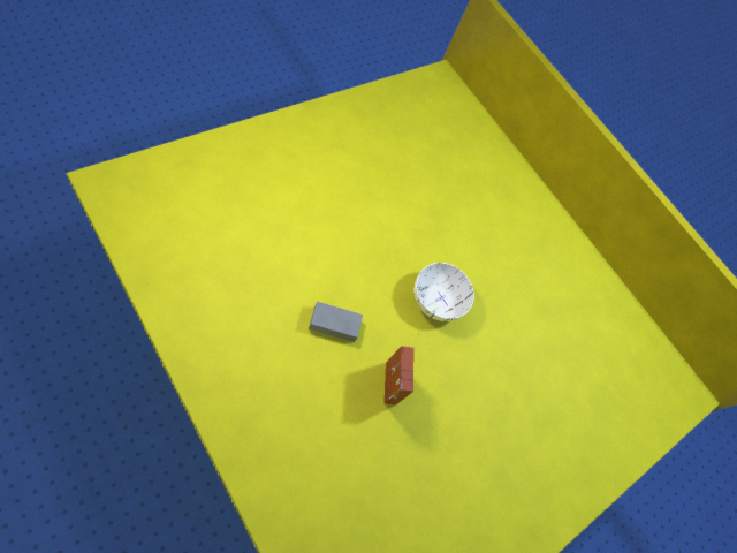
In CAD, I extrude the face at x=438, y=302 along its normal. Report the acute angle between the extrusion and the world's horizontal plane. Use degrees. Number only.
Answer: 90
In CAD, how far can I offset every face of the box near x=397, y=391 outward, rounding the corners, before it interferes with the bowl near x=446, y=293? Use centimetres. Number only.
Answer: 10.3
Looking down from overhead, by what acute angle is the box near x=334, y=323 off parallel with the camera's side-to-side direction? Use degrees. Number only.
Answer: 12
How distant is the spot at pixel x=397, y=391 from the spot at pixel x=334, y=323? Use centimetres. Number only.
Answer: 17.3
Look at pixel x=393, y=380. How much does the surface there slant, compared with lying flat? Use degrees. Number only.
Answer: 90
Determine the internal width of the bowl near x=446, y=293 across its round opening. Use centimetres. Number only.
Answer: 11.4
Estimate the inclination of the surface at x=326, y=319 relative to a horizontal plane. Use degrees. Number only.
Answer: 0
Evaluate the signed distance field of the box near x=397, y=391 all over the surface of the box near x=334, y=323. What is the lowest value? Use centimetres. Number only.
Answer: 6.8
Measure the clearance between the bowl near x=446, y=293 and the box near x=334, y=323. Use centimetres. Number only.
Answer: 10.9
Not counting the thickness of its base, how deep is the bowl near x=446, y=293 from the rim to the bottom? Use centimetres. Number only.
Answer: 4.6
